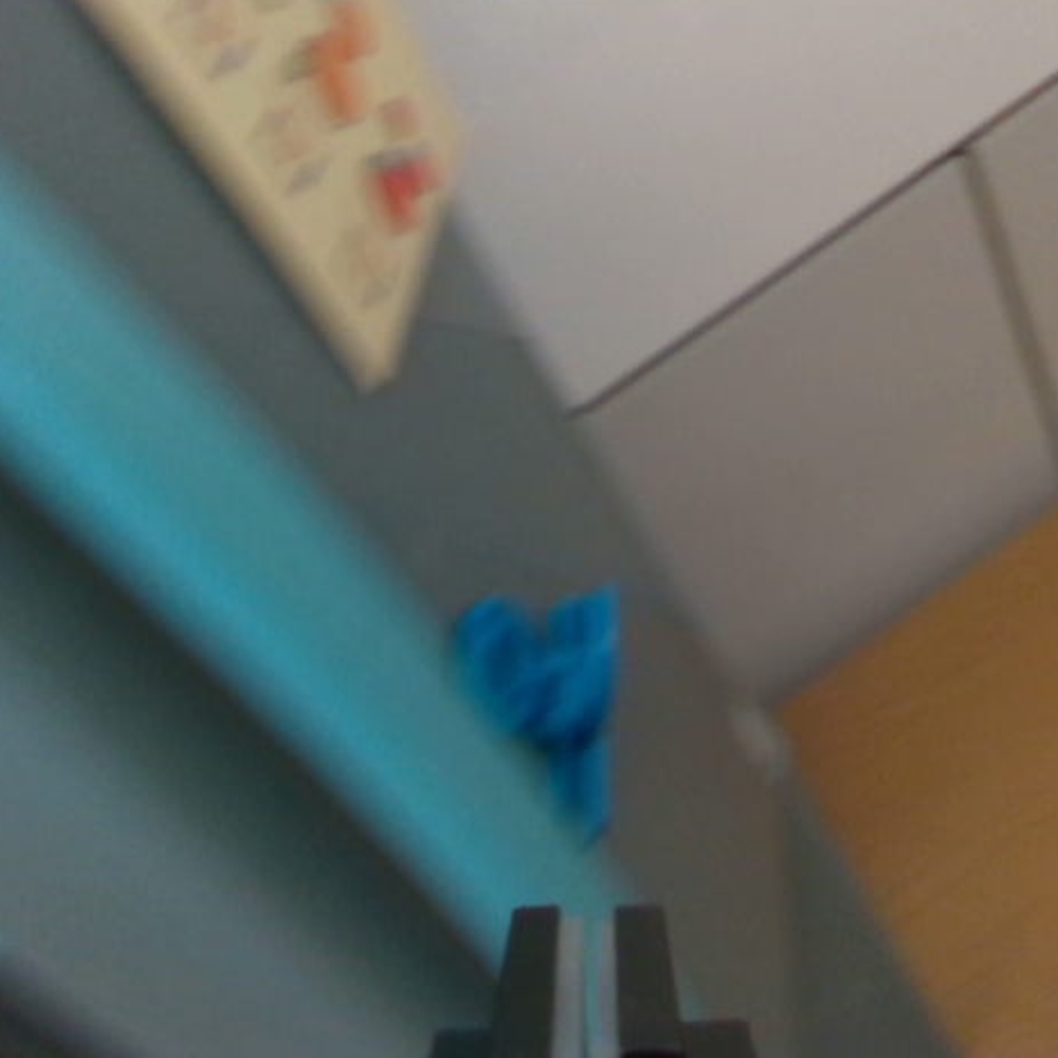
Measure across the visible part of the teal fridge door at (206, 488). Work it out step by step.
Real span ≈ 2.3 cm
Opposite edges: (119, 576), (261, 435)
Apparent span = √((261 − 119)² + (576 − 435)²) = 200 px
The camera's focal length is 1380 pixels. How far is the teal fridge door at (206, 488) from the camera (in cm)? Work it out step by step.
Distance = focal length × real span ÷ apparent span = 1380 × 2.3 ÷ 200 = 15.9 cm
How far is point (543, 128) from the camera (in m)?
0.519
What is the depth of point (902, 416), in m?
0.625
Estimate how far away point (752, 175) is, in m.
0.555
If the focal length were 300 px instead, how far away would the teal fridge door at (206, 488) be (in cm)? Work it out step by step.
Distance = focal length × real span ÷ apparent span = 300 × 2.3 ÷ 200 = 3.5 cm
